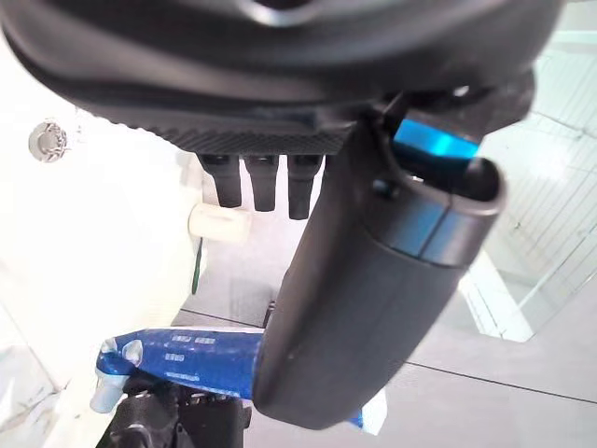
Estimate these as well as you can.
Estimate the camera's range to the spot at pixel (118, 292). 47.0 cm
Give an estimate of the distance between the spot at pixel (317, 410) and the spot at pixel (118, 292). 50.8 cm
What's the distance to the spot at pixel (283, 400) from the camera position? 7.3 cm
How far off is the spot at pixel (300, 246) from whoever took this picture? 6.6 cm
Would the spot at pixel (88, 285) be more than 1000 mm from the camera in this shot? No
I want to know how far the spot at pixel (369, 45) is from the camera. 4.0 cm
